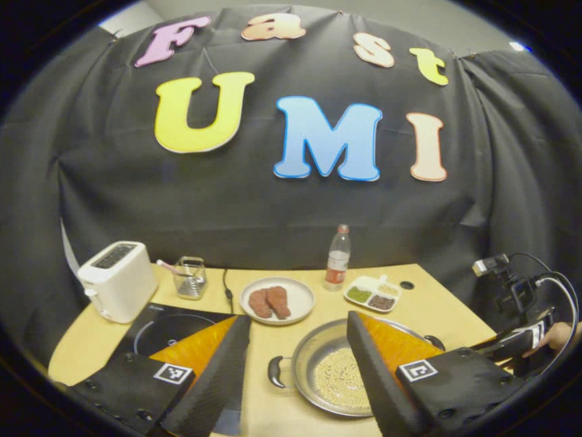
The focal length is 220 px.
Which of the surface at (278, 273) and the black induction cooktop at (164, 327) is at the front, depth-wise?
the black induction cooktop at (164, 327)
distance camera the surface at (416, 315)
477 millimeters
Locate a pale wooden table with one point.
(439, 301)
